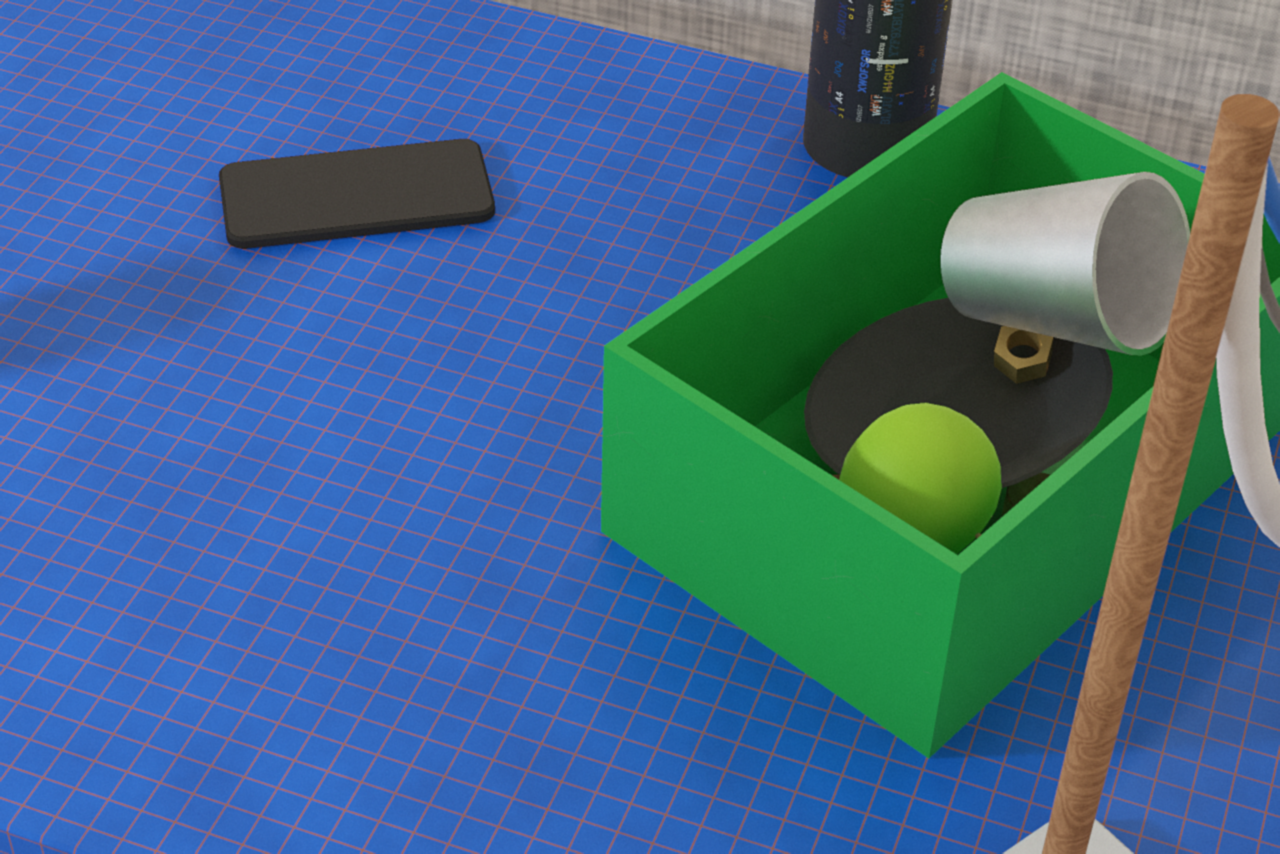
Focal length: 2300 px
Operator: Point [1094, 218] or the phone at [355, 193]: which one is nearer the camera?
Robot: point [1094, 218]
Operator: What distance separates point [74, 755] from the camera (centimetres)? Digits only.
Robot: 100.6
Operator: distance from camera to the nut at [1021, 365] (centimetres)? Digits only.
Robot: 111.1
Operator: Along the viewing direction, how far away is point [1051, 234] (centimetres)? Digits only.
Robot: 105.3
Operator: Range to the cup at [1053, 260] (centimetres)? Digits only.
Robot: 105.0
